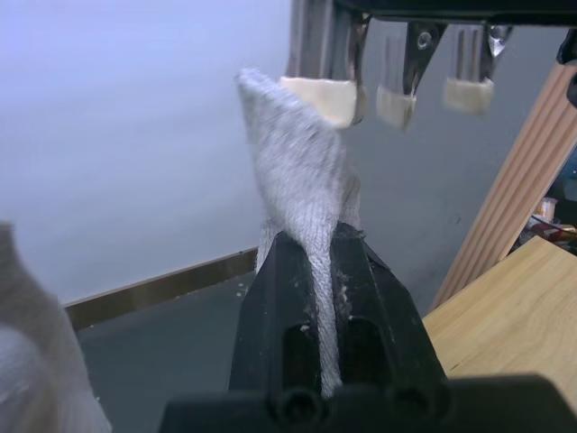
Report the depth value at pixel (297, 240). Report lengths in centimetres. Around 7.9 cm.
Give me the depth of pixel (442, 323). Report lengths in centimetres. Around 28.1 cm.
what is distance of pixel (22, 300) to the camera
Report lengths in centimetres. Around 12.7 cm.
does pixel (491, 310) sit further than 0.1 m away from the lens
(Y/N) Y.
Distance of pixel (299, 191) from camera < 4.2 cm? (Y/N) N.
